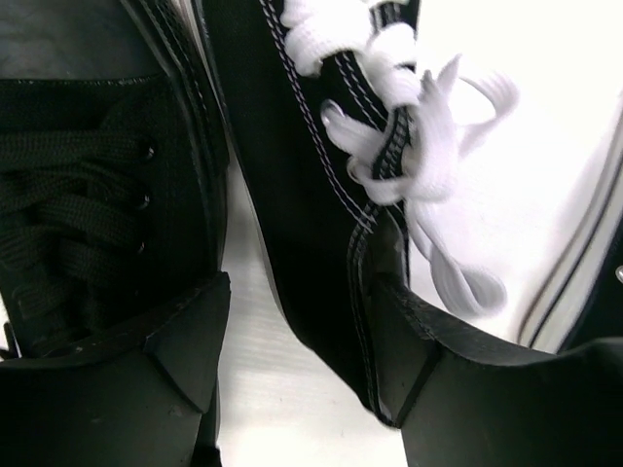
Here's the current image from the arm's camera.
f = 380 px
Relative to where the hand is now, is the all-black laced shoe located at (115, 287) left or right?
left
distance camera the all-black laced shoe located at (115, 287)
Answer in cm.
around 12.1 centimetres
